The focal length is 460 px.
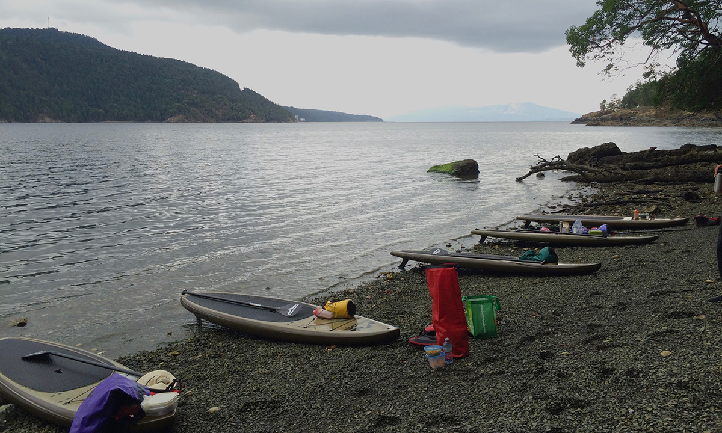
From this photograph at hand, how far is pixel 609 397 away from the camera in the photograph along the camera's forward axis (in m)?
4.41

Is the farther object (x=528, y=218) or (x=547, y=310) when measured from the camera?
(x=528, y=218)

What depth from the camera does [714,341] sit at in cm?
512

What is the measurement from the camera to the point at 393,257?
14.0 meters

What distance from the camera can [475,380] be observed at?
17.7 feet

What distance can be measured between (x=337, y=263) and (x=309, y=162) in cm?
3421

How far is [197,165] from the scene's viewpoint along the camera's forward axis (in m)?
40.8

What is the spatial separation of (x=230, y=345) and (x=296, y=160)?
134 ft

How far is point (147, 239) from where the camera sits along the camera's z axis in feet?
51.0

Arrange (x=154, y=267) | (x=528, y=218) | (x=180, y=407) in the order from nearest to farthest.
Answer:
(x=180, y=407)
(x=154, y=267)
(x=528, y=218)

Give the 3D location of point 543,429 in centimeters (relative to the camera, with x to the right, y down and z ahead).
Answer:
(162, 188, 411)

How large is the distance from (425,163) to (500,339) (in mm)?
39199

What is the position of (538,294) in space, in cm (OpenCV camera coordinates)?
(333, 146, 871)

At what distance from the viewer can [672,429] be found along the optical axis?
3703mm

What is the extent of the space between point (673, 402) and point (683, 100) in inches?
982

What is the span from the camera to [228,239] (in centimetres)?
1570

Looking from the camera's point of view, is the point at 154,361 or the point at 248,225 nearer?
the point at 154,361

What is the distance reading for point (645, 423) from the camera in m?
3.86

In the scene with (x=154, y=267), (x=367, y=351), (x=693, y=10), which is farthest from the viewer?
(x=693, y=10)

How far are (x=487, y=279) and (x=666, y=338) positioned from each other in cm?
533

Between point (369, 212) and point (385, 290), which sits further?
point (369, 212)

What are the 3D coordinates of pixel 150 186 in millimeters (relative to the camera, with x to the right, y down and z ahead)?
(-12583, -1777, 27719)

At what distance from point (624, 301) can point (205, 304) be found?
24.0 feet
